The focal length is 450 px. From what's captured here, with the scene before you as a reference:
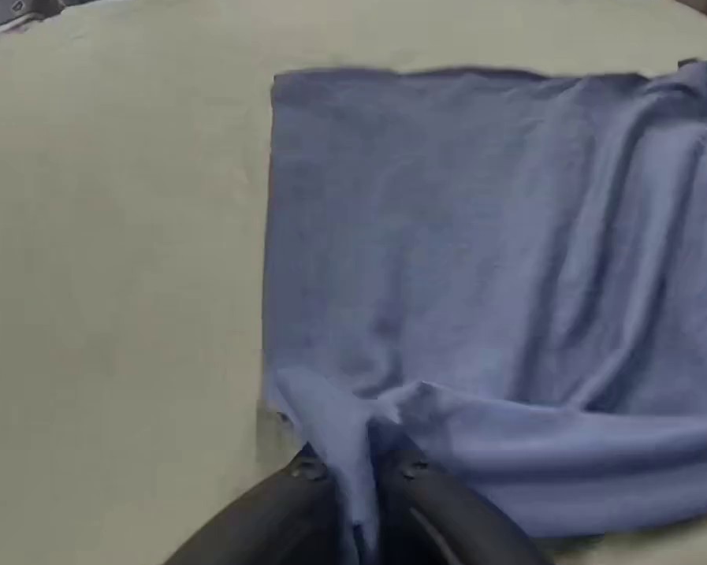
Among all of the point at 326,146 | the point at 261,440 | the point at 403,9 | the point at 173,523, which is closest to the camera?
the point at 173,523

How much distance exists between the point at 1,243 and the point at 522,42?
58.5 cm

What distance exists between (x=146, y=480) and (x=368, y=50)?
1.504ft

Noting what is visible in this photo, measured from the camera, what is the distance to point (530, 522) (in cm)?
12.5

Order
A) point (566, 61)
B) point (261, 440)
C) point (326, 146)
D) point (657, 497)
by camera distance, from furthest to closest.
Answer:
point (566, 61), point (326, 146), point (261, 440), point (657, 497)

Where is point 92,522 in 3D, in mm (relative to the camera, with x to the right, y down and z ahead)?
(-101, 96, 141)

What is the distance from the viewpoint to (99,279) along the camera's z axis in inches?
8.88

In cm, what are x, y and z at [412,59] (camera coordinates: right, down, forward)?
(6.3, -23.5, 43.2)

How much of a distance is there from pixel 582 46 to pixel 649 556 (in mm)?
598

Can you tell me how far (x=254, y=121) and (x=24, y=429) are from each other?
0.898 ft

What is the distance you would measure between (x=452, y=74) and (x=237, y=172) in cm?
23.0

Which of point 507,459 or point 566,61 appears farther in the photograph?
point 566,61

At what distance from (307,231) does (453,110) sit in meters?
0.177

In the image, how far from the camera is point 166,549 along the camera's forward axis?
0.137 metres

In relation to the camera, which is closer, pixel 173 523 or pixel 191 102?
pixel 173 523

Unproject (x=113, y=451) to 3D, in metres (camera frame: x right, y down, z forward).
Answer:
(-0.099, 0.072, 0.162)

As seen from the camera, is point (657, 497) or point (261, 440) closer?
point (657, 497)

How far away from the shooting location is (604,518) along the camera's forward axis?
0.401ft

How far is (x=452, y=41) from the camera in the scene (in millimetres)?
480

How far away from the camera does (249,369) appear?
0.191 m

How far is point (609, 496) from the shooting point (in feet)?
0.408

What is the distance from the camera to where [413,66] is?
1.362ft

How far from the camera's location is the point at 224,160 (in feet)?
0.987
